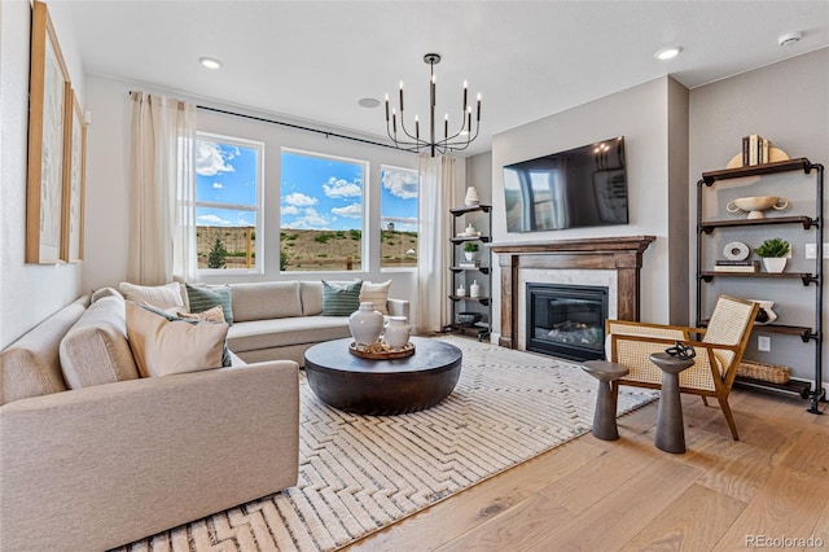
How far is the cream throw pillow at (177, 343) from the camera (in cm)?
161.4
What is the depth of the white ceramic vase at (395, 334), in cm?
293.8
